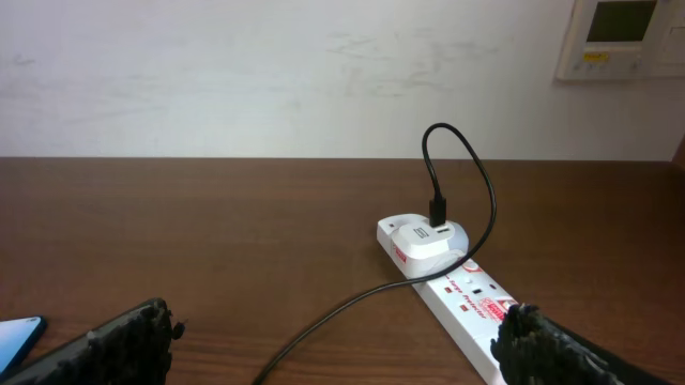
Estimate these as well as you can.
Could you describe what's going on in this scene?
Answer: A brown wooden surface stands against a pale, slightly scuffed wall with a white device with a dark screen mounted at the upper right. A white extension block with red markings has a white plug-in adapter on it, and a black cable loops out of the adapter toward the camera. Two dark gripper fingers reach in from the bottom corners, and part of a phone-like object shows at the left edge.
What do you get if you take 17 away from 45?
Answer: Taking 17 away from 45 leaves 28.
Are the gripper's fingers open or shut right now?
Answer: The gripper is open, with its two dark fingers spread wide apart.
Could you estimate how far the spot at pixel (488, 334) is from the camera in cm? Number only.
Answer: 26.9
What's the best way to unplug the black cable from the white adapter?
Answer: Hold the adapter steady and pull the cable straight out by its stiff connector rather than tugging on the cord.
